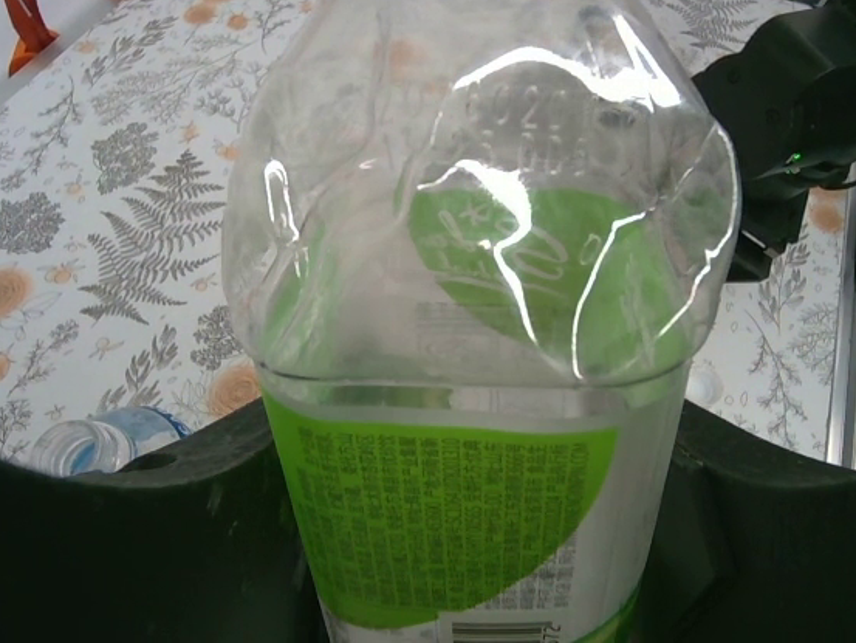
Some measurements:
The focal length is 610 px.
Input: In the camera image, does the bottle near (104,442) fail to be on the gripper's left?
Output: No.
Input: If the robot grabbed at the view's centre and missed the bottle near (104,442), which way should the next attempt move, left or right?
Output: Left.
